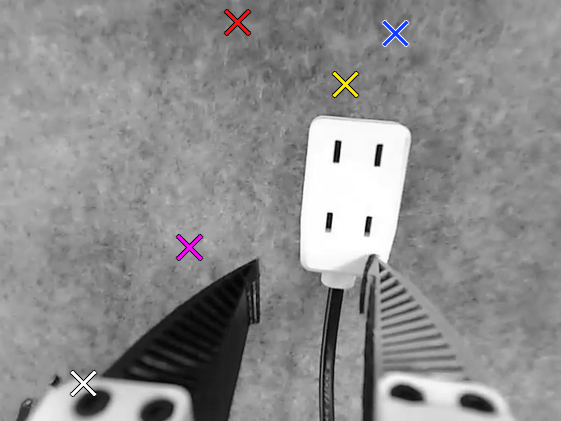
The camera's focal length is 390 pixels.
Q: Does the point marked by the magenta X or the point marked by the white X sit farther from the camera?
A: The point marked by the magenta X
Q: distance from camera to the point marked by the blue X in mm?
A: 124 mm
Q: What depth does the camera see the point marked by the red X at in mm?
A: 132 mm
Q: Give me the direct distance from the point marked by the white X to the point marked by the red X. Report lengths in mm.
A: 114 mm
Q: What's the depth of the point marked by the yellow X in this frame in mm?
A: 132 mm
